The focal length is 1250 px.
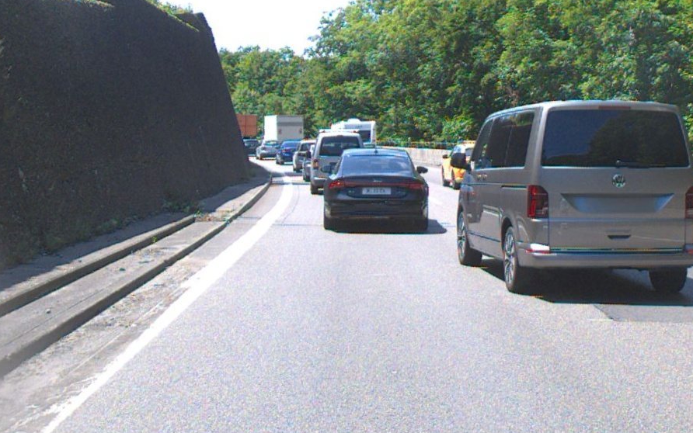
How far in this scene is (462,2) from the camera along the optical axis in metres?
77.2

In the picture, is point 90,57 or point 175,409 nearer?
point 175,409

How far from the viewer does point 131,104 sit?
916 inches

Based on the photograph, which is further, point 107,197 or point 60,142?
point 107,197

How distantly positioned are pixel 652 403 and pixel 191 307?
17.6 ft

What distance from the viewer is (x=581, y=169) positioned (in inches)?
469

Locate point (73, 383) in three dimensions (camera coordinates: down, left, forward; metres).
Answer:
(0.99, 1.70, 7.95)

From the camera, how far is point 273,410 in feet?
23.7

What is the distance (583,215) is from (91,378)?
5.44 m

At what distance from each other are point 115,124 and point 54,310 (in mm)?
10697

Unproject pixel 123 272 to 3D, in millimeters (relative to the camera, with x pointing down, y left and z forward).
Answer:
(579, 2419, 13785)

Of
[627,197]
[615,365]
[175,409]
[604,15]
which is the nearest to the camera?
[175,409]

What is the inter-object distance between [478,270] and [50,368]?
768 centimetres

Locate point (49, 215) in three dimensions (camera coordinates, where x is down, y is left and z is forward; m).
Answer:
(-0.02, 3.56, 15.20)

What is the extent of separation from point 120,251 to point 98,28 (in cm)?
741

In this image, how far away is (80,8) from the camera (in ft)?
68.2

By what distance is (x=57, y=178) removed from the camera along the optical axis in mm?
16099

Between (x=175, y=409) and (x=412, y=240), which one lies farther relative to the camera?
(x=412, y=240)

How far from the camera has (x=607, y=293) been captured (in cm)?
1276

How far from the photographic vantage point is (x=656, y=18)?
46096 mm

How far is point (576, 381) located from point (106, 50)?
15553mm

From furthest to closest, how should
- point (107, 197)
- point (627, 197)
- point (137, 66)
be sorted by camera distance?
point (137, 66), point (107, 197), point (627, 197)

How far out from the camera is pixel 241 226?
75.3ft
